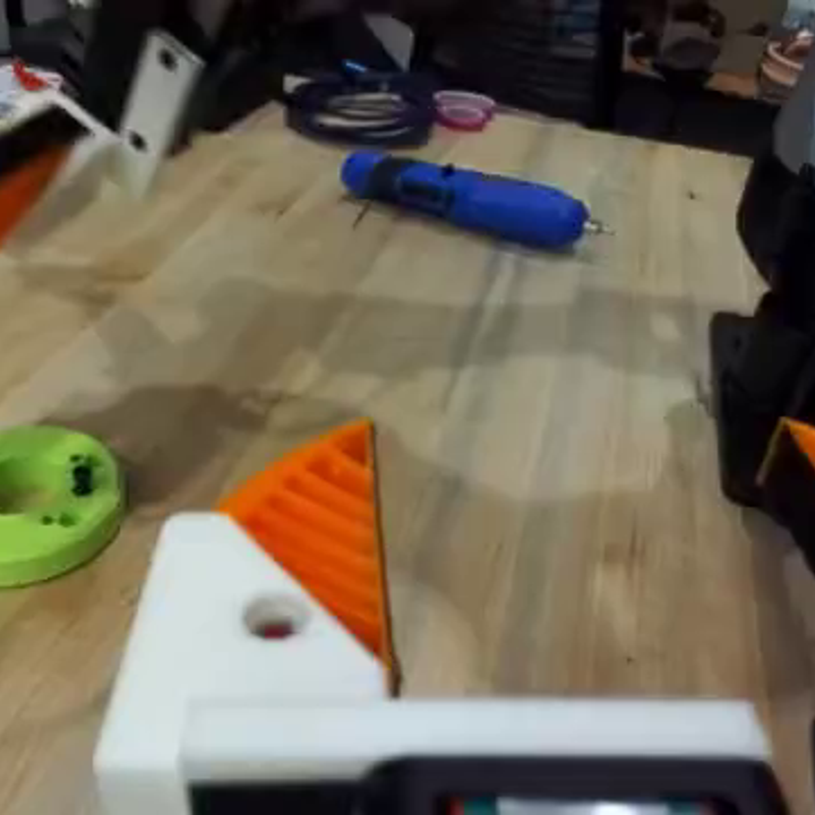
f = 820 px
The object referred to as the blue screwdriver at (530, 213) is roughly 9 inches long.
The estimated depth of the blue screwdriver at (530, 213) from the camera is 25 inches.
